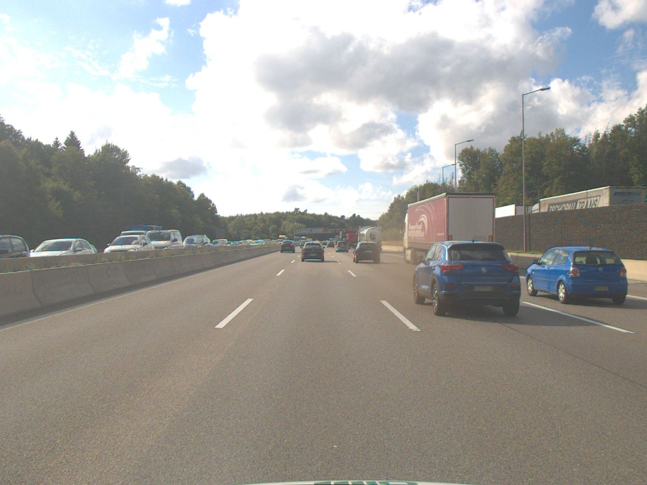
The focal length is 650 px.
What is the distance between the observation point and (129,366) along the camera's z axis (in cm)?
802

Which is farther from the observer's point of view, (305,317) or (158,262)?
(158,262)

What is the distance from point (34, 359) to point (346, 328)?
5.19 meters

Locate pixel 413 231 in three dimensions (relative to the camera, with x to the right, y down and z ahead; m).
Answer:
(6.11, -0.69, 44.12)

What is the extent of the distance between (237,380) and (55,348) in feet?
11.5

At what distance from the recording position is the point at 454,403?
6.20m

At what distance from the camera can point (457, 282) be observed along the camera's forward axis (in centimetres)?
1221

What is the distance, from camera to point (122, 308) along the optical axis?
14.8 meters

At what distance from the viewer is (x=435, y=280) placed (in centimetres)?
1413

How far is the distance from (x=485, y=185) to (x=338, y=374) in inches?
1042

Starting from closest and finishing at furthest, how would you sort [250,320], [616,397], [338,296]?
[616,397] → [250,320] → [338,296]

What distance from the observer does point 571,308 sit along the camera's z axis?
15168 mm

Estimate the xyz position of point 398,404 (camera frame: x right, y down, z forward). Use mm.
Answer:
(712, 1465, 6180)

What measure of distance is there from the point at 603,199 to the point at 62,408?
45.6 meters

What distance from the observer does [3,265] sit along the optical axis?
15.6 meters

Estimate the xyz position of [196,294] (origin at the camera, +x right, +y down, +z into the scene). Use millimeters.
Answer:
(-3636, 1406, 18769)

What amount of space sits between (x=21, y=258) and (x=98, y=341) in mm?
7967

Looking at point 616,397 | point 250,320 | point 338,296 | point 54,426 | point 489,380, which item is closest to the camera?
point 54,426

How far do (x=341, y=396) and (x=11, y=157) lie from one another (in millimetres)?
79683

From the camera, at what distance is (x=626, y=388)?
6.90m

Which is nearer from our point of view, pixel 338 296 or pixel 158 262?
pixel 338 296

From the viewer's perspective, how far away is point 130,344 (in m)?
9.61

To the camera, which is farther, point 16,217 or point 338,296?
point 16,217
